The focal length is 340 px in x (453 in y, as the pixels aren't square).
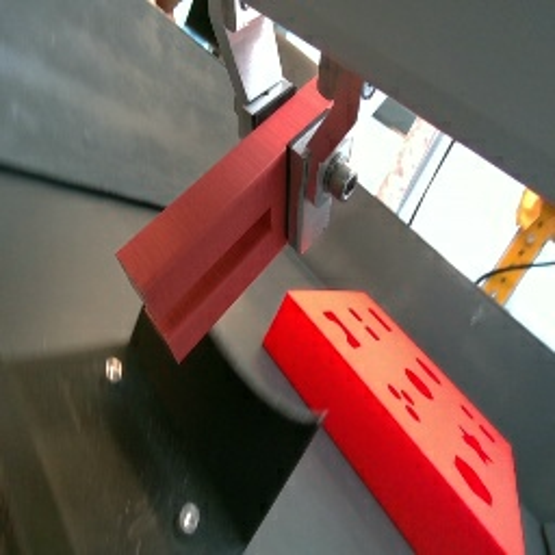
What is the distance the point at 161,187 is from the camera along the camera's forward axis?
40.9 cm

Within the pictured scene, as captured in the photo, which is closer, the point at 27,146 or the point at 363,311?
the point at 27,146

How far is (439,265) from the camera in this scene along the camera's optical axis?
530 millimetres

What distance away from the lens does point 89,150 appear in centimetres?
33.6

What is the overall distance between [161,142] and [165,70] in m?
0.080

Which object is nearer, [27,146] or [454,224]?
[27,146]

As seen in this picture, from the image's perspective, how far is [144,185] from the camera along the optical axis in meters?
0.388

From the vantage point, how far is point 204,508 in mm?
171

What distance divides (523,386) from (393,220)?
0.257m

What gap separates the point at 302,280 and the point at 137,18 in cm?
35.2

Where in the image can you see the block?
(207, 250)

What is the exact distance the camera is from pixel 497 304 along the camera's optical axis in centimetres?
49.1

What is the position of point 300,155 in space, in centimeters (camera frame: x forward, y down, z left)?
(11.8, -3.2, -1.0)

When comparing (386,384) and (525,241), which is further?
(525,241)

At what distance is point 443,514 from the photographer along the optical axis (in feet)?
0.804

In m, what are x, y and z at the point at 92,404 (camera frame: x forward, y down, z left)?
(0.173, 0.049, 0.092)

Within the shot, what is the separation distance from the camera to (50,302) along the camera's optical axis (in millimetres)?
214

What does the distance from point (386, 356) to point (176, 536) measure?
0.266 meters
